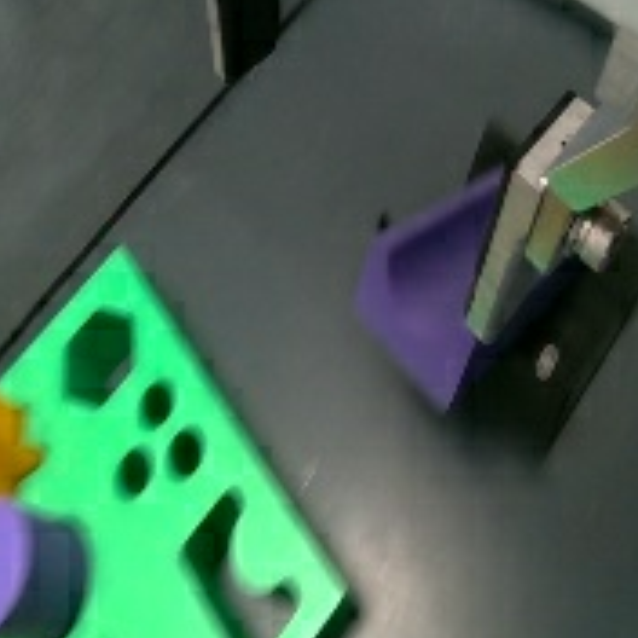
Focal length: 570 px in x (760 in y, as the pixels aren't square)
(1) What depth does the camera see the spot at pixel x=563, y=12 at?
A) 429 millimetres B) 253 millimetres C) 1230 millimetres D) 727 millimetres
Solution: A) 429 millimetres
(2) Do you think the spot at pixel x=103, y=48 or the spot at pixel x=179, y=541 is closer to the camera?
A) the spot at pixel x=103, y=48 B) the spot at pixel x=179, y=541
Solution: B) the spot at pixel x=179, y=541
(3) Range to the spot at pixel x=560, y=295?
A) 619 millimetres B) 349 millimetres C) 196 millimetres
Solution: B) 349 millimetres
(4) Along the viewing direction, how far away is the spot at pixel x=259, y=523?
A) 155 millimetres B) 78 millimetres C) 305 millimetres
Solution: C) 305 millimetres
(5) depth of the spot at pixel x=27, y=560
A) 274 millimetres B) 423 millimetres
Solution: A) 274 millimetres
